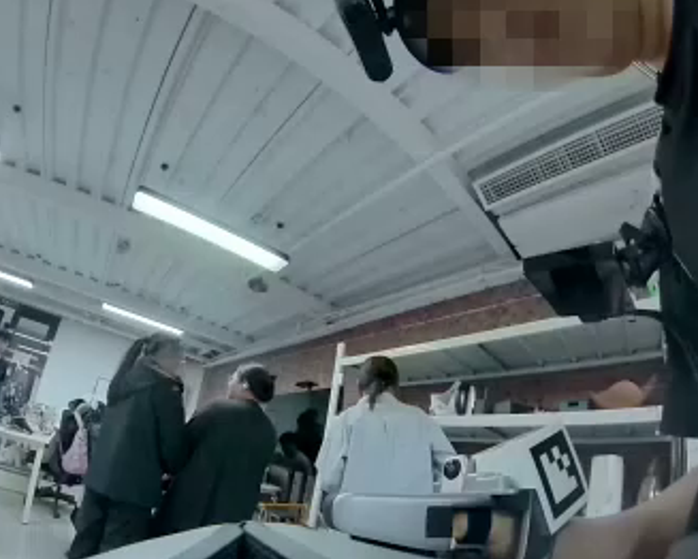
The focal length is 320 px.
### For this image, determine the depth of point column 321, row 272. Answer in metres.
~3.2 meters

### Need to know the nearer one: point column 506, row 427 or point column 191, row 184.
Point column 506, row 427

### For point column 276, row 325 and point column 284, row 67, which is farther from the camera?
Point column 276, row 325

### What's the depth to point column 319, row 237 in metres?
~2.8 meters

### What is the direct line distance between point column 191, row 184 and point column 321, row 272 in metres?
~1.5 meters

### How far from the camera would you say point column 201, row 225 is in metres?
~2.1 meters

